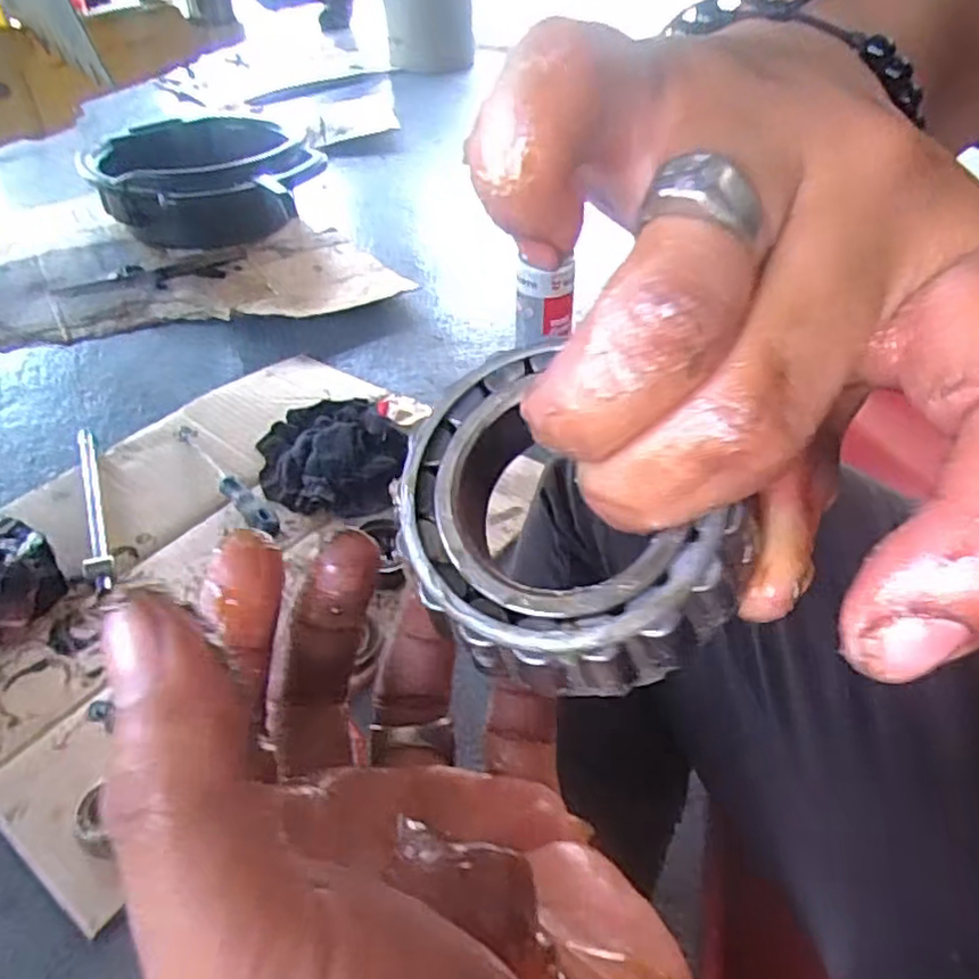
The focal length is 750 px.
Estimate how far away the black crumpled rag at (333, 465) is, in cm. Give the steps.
Edges: (256, 446), (408, 446)
Physical size across the line of sight ≈ 17.0 cm
Apparent size = 408 - 256 = 152 px
Distance = focal length * physical size / apparent size = 750 * 17.0 / 152 = 83.9 cm
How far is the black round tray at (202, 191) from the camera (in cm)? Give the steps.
Edges: (84, 178), (325, 159)
Physical size across the line of sight ≈ 42.2 cm
Apparent size = sqrt((325 - 84)^2 + (178 - 159)^2) = 242 px
Distance = focal length * physical size / apparent size = 750 * 42.2 / 242 = 130.8 cm
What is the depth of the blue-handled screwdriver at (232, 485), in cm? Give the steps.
Edges: (177, 433), (279, 535)
Physical size across the line of sight ≈ 15.7 cm
Apparent size = sqrt((279 - 177)^2 + (535 - 433)^2) = 144 px
Distance = focal length * physical size / apparent size = 750 * 15.7 / 144 = 81.8 cm
